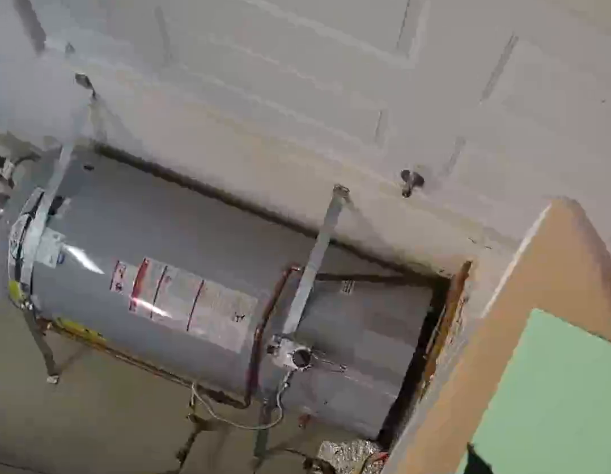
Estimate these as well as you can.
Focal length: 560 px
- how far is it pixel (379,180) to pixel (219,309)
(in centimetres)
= 64.9
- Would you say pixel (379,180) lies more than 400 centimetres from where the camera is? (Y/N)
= N
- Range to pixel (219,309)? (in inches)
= 72.7
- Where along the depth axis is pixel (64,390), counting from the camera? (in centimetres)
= 231.1
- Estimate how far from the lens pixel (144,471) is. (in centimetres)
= 216.6
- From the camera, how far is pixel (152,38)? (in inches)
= 63.3
